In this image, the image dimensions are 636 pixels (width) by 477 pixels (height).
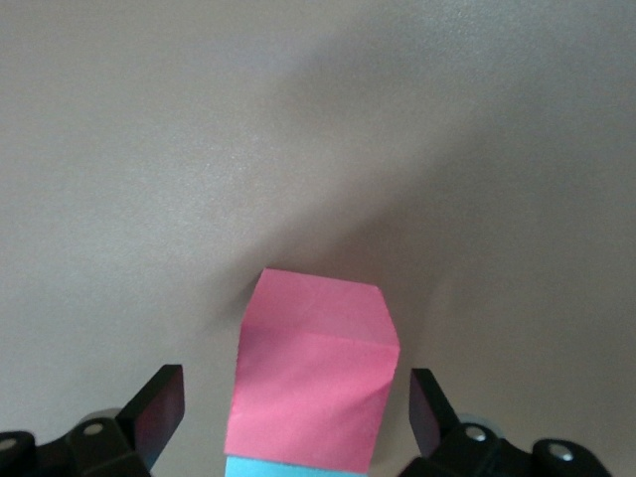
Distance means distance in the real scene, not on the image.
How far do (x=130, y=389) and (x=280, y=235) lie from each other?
12.5 cm

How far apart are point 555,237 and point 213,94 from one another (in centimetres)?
17.8

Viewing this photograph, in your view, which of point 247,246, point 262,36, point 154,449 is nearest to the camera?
point 154,449

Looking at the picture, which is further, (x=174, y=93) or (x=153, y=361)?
(x=153, y=361)

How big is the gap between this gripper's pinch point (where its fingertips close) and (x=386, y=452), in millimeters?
98

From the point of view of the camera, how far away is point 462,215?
187 mm

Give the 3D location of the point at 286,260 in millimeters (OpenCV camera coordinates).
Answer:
(-17, 9, 194)

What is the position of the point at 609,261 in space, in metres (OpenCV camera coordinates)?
(0.145, 0.010, 0.192)

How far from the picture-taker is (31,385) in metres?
0.21

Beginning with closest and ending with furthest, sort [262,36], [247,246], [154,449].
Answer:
[154,449], [262,36], [247,246]

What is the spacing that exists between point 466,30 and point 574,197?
0.09 m

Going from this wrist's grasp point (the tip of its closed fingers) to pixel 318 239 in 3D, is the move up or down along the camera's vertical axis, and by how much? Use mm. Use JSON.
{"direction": "up", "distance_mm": 64}

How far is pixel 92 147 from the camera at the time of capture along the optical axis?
0.594 ft

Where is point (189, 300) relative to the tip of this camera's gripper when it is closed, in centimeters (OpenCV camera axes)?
(-5.8, -3.2, 3.6)

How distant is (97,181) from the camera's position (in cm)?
18.5

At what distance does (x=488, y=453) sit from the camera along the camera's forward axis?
97 millimetres

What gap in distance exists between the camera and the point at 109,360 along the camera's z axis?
21.0cm

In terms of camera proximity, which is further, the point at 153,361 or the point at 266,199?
the point at 153,361

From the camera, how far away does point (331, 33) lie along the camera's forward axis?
167 millimetres

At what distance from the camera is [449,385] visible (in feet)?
0.69

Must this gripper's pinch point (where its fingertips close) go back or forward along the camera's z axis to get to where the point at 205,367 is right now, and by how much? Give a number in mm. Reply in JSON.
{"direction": "forward", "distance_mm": 46}

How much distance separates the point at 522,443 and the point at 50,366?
0.27 m

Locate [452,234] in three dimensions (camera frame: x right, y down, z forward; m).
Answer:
(0.065, -0.004, 0.190)

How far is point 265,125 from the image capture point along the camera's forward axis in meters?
0.18

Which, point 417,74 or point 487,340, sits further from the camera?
point 487,340

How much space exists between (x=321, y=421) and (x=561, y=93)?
0.18m

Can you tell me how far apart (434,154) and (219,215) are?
10.7 centimetres
